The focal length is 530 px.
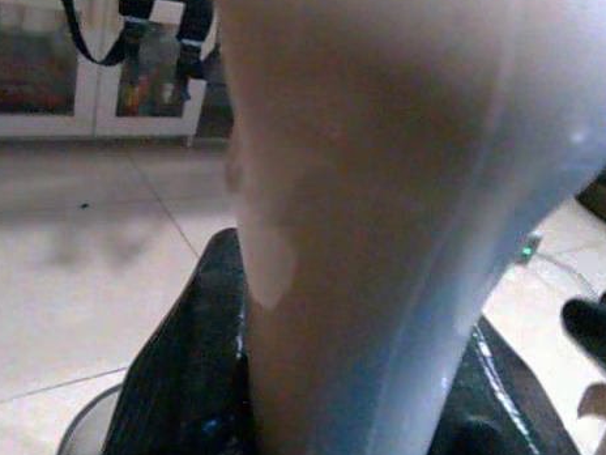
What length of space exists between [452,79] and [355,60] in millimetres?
10

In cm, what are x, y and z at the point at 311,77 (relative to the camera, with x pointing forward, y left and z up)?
(5.6, -0.1, 1.6)

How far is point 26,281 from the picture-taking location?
0.95 m

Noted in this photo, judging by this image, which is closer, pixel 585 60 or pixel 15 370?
pixel 585 60

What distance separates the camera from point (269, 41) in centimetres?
5.7

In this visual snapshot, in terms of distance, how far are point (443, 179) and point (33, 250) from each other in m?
1.11

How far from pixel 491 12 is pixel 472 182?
0.02 metres

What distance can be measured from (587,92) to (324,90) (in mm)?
30

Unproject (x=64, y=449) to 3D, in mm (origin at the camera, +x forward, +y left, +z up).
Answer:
(609, 285, -265)

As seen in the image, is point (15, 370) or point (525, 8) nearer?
point (525, 8)

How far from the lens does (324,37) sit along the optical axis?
0.180 feet

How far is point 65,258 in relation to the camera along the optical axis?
1028 millimetres

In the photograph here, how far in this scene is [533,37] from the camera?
5.8cm

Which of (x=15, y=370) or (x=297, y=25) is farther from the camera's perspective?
(x=15, y=370)

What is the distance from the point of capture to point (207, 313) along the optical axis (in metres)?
0.06

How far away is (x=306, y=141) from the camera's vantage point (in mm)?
57

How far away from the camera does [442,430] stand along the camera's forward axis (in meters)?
0.06

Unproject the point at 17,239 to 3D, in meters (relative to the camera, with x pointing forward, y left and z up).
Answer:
(1.023, 0.582, -0.027)

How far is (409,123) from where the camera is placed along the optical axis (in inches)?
2.10

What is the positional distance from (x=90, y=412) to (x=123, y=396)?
2.087 ft
